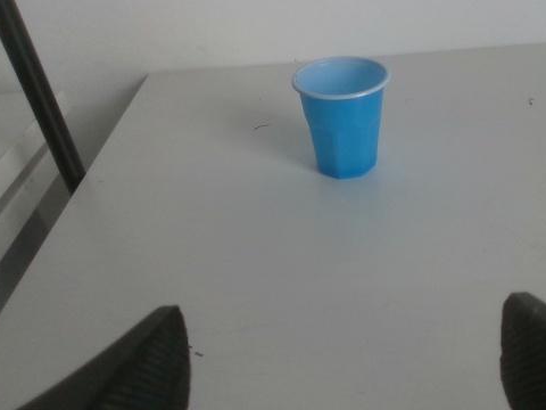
1. Ignoring left-right and up-down, how far ahead of the fingers along the gripper's pointing direction is the cup (cm)? No need to be exact. Write numbers in words.
Twenty-six centimetres
2. Ignoring left-right and up-down, how far ahead of the fingers along the gripper's pointing direction is the dark pole (cm)? No need to be exact. Write numbers in words.
Thirty-one centimetres
3. how far left-right is the dark pole relative to the hand
I need it in cm. No need to be exact. Write numbers in words.
Left twenty-three centimetres
